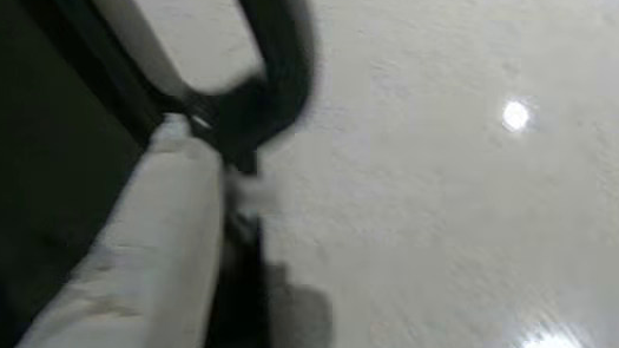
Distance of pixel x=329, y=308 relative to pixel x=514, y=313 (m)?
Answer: Approximately 0.077 m.
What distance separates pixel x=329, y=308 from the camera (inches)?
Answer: The camera is 12.5 in from pixel x=329, y=308.
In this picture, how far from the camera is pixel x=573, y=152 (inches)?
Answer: Maybe 13.2 in.
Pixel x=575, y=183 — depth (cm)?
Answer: About 32.6 cm.
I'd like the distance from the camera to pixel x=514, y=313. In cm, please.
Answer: Depth: 30.0 cm.
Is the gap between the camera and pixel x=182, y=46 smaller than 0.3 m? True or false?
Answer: false
